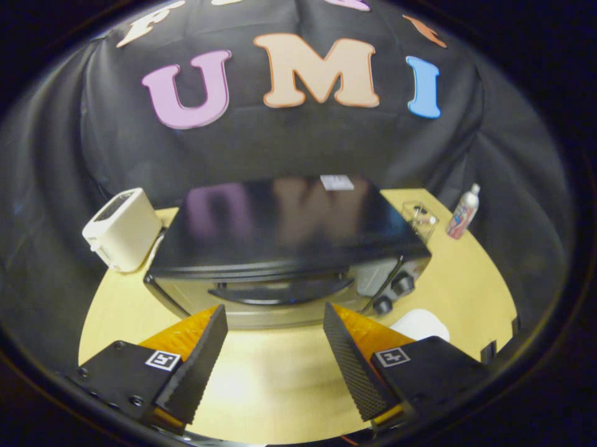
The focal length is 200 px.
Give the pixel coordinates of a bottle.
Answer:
(464, 212)

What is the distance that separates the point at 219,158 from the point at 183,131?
0.157 meters

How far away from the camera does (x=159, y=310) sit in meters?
0.309

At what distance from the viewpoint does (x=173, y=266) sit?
18.2cm

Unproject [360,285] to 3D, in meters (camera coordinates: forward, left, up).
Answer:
(0.230, -0.078, -0.086)

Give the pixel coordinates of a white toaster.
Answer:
[123, 230]

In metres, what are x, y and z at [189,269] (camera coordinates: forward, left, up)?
(0.180, 0.109, -0.054)

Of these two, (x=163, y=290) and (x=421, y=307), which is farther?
(x=421, y=307)

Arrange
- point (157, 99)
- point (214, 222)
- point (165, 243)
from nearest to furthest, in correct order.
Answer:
point (165, 243)
point (214, 222)
point (157, 99)

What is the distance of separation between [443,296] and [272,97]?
71.1cm

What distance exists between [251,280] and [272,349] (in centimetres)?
20.1

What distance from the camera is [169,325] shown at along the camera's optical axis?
11.20 inches

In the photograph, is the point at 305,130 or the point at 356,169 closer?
the point at 305,130

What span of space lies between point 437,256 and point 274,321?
44.1 cm

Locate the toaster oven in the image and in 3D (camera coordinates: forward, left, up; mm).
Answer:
(286, 248), at (208, 12, -30)

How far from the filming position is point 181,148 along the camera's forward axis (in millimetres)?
521

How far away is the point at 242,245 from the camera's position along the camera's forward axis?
21.1cm

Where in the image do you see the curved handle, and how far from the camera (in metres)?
(283, 290), 0.195 metres

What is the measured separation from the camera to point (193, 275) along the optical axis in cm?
17.5

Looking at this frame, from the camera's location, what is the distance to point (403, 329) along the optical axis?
0.940 feet

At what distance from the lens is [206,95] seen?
0.422 m
